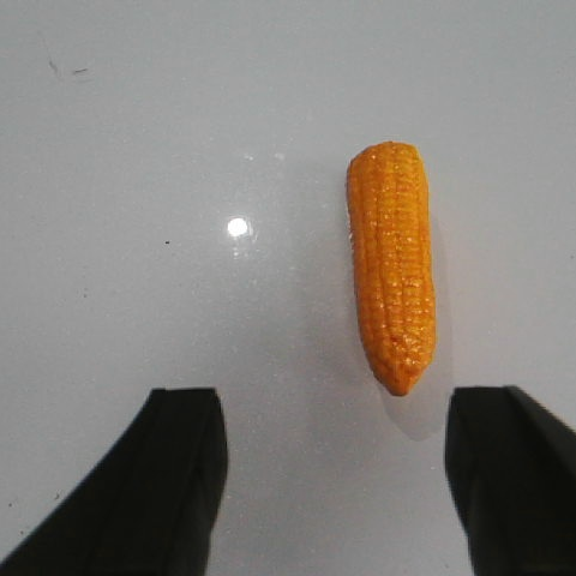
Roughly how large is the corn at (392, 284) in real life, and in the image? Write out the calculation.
True size ~ 13.2 cm
Opposite edges: (384, 143), (399, 395)
Size in pixels = sqrt((399 - 384)**2 + (395 - 143)**2) = 252 px
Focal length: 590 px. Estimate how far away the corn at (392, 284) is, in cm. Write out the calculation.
Depth = focal length * true size / size in pixels = 590 * 13.2 / 252 = 30.9 cm
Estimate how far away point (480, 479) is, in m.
0.090
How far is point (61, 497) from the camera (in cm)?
29.3
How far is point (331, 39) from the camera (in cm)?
41.3
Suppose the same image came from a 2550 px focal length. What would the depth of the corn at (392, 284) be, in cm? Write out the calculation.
Depth = focal length * true size / size in pixels = 2550 * 13.2 / 252 = 133.6 cm
